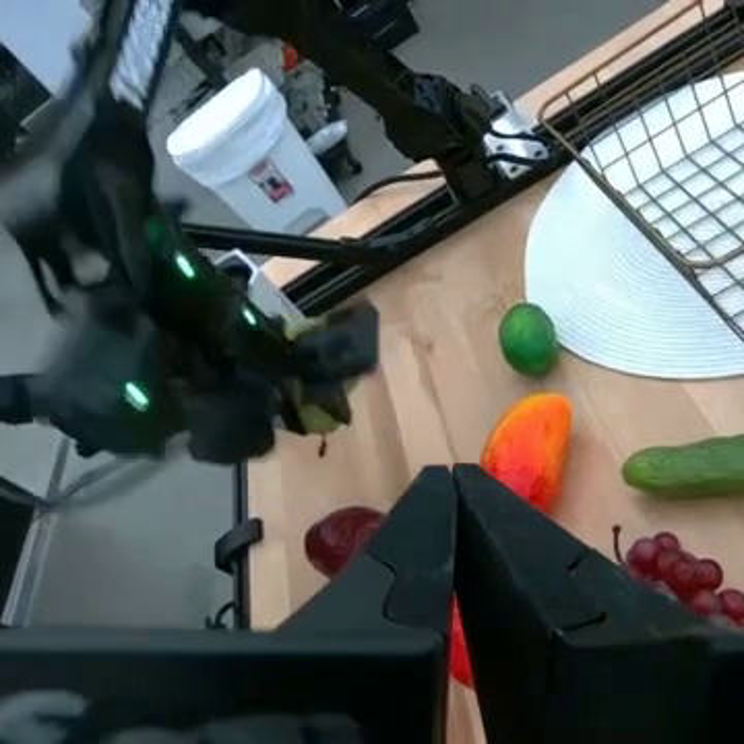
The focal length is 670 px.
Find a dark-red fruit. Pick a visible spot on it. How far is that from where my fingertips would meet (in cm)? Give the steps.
Where the fingertips would meet: at (447, 490), depth ≈ 10.9 cm
Dark-red fruit: at (342, 534), depth ≈ 52.1 cm
Ahead = object depth - fingertip depth = 52.1 - 10.9 = 41.2 cm
Right of the fingertips ≈ -4.2 cm
Down from the fingertips ≈ 10.5 cm
Straight-line distance = √(ahead² + right² + down²) = √(41.2² + (-4.2)² + 10.5²) = 42.7 cm
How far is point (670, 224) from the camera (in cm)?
60.2
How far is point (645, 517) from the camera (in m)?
0.462
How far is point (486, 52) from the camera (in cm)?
285.3
